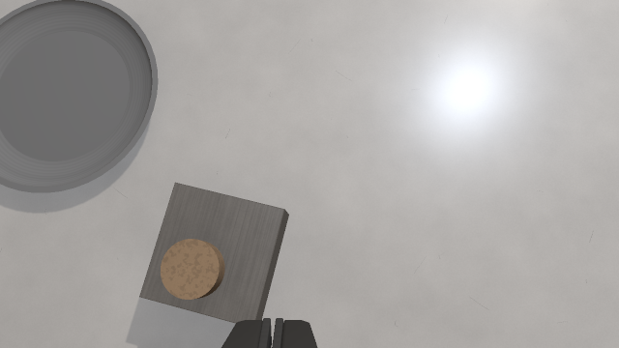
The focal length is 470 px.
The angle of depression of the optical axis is 77 deg.
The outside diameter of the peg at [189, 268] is 3.1cm.
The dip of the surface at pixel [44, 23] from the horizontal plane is 18 deg.
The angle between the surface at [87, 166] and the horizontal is 21 deg.
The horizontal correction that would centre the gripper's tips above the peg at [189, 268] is 6.5cm.
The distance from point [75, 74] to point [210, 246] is 16.2cm.
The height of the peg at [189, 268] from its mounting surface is 1.3cm.
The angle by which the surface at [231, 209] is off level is 0 deg.
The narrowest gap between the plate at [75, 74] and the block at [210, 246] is 4.2cm.
